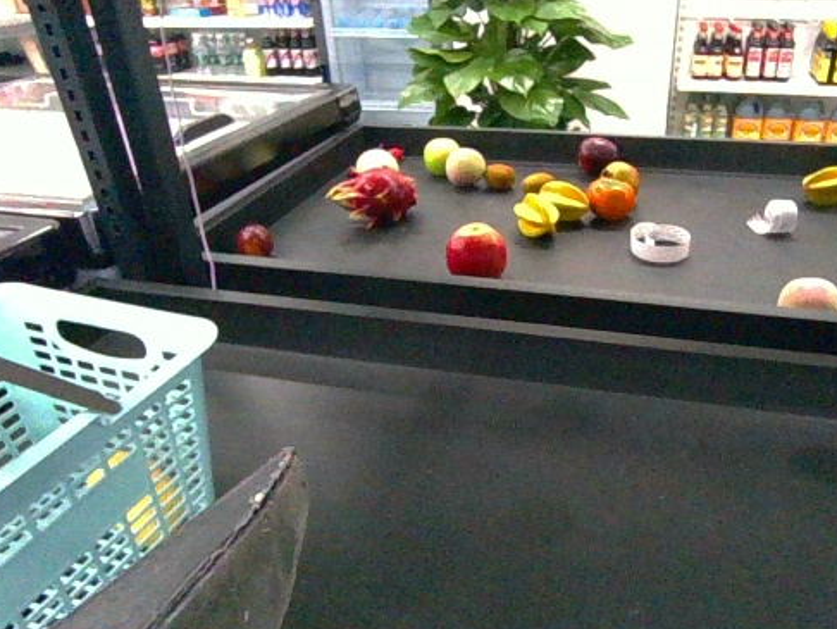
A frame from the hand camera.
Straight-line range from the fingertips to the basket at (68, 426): 0.433 m.
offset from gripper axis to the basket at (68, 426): 0.287 m left; 0.203 m down.
